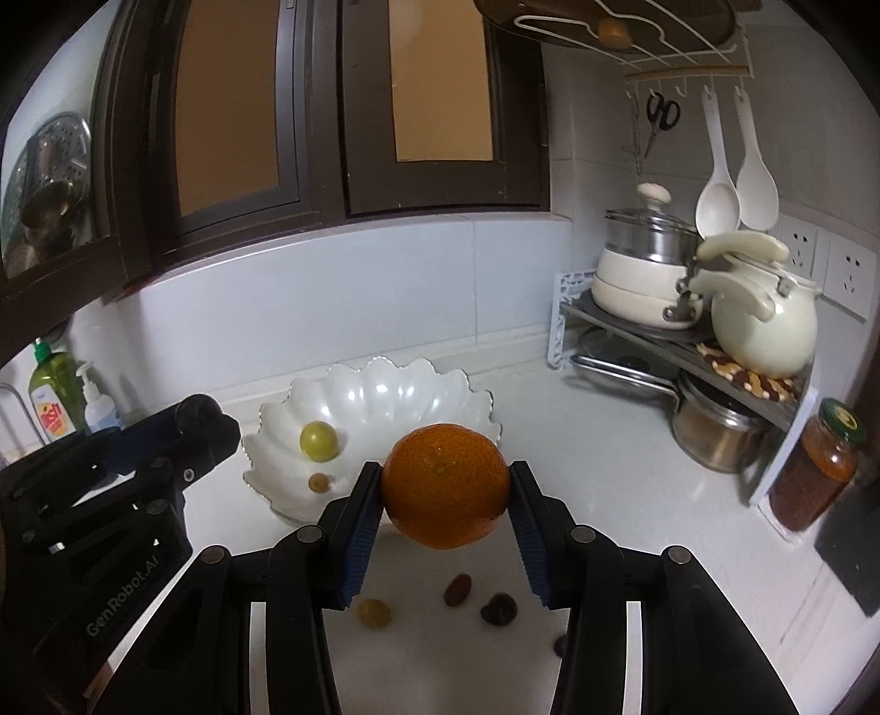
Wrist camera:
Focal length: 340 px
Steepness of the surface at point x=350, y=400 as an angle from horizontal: 48 degrees
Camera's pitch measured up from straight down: 63 degrees
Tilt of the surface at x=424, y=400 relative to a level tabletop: 49 degrees
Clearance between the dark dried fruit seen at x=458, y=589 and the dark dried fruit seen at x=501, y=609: 0.8 inches
